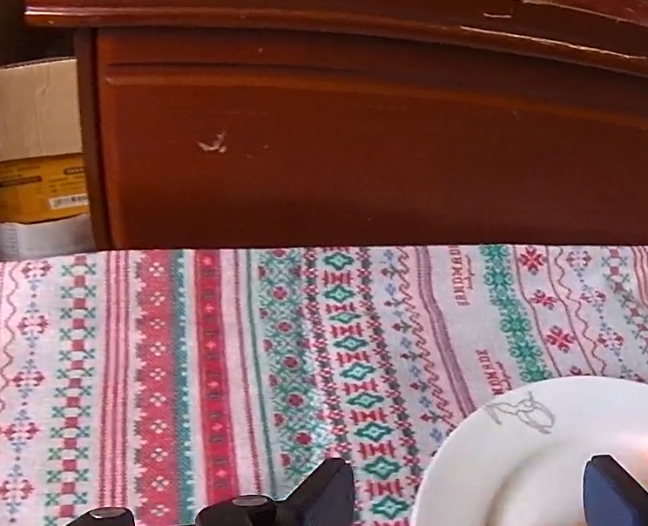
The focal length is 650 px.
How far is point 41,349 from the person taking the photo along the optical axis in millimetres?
305

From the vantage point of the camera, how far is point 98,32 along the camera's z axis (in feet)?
0.962

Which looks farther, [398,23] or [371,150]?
[371,150]

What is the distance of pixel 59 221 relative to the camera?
0.504m

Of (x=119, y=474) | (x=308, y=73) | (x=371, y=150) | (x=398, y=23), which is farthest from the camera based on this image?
(x=371, y=150)

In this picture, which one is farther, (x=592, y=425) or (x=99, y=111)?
(x=99, y=111)

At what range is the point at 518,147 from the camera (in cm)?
34.4

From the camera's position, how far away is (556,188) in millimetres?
363

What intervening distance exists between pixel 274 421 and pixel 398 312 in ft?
0.306

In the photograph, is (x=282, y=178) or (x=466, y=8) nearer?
(x=466, y=8)

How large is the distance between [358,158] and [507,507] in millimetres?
192

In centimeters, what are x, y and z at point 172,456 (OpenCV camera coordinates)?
(-6.8, 8.1, 26.8)

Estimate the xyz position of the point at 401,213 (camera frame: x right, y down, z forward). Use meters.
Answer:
(0.044, -0.028, 0.368)

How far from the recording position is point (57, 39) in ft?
2.014

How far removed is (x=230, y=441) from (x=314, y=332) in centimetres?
7.7

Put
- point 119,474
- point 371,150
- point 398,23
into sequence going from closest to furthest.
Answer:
point 119,474 → point 398,23 → point 371,150

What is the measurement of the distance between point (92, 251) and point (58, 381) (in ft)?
0.787

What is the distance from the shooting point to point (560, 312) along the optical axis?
13.84 inches

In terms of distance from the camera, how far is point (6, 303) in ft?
1.031

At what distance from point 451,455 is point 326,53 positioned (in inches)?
7.64

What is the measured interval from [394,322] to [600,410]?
0.374 ft

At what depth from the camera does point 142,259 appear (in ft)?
1.084

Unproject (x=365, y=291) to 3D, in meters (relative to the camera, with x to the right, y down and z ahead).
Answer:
(0.022, 0.015, 0.350)
